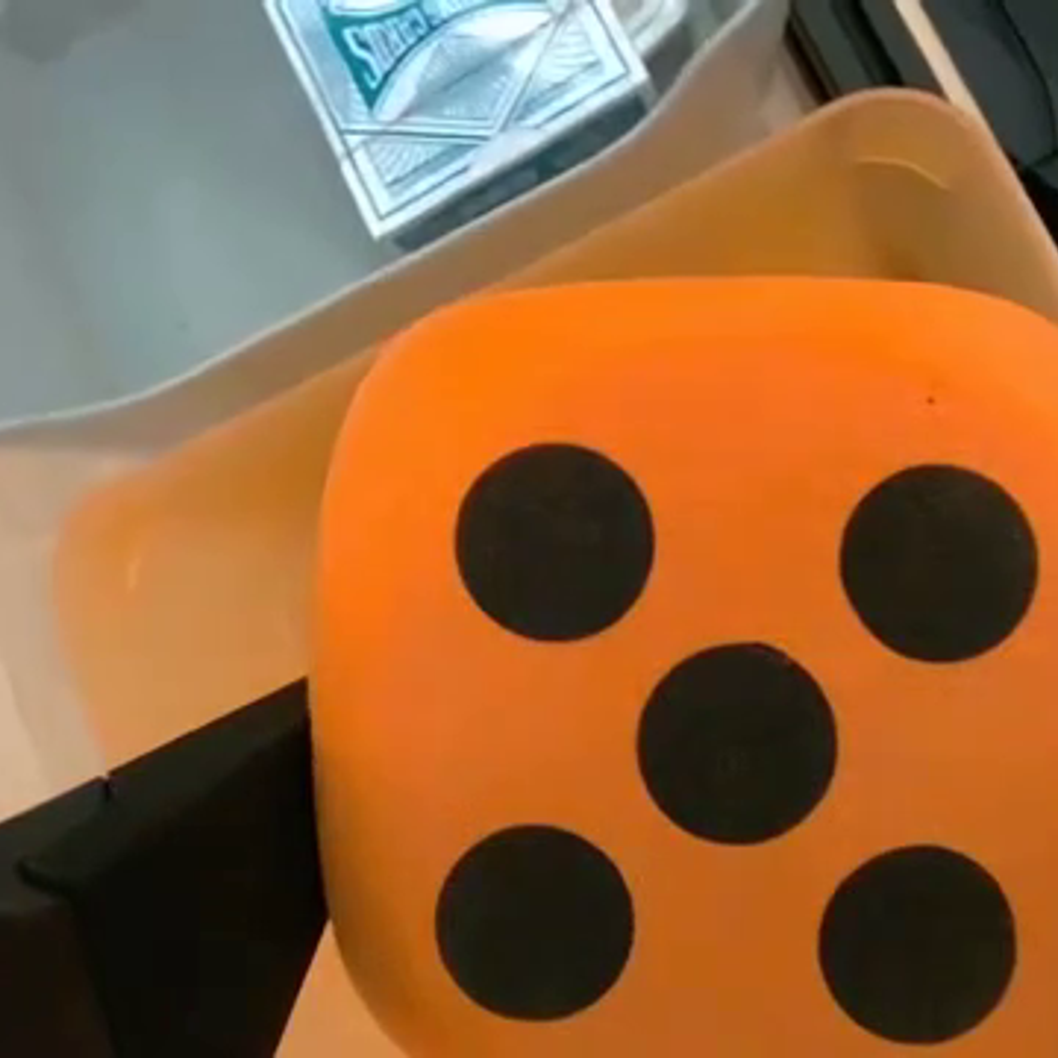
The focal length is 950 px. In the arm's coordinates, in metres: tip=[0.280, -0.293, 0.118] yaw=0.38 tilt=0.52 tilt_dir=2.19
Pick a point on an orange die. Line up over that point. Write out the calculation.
Orange die: at (756, 733)
Where the gripper would land: (718, 695)
Offset right in the image ≈ 0.004 m
Offset up in the image ≈ -0.003 m
Image right, in the arm's axes = (cos(yaw), sin(yaw)) = (cos(0.38), sin(0.38)) = (0.929, 0.371)
Image up, in the arm's axes = (-sin(yaw), cos(yaw)) = (-0.371, 0.929)
Move = offset right * image right + offset up * image up = 0.004 * (0.929, 0.371) + (-0.003) * (-0.371, 0.929) = (0.005, -0.001) m
New position = tip + move = (0.280, -0.293) + (0.005, -0.001) = (0.285, -0.294) m
Length of the move = sqrt(0.005^2 + (-0.001)^2) = 0.005 m
Already lined up (within 0.02 m)? 0.005 < 0.02, so yes
